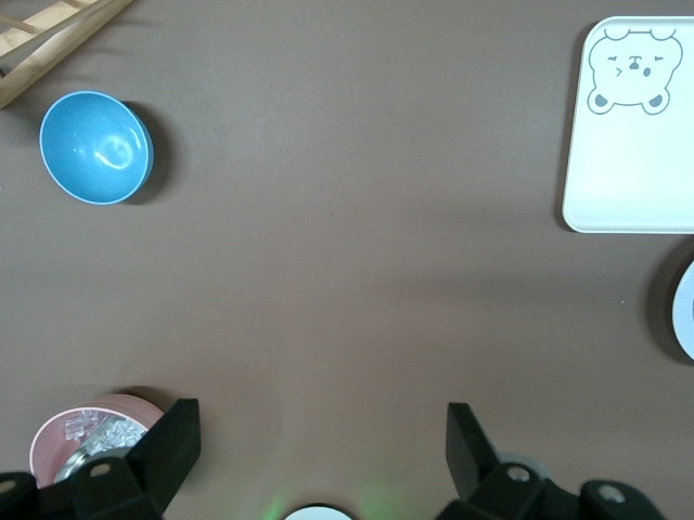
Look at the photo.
Please determine whether the spot at 223,475 is closer to the camera than the spot at 517,217. Reply YES or NO. Answer: NO.
The spot at 359,268 is less than 70 cm from camera, true? Reply YES or NO. Answer: YES.
How far is the spot at 262,122 from me, looking through this camera? Answer in centimetres. Tell me briefly. Answer: Roughly 55.2 cm.
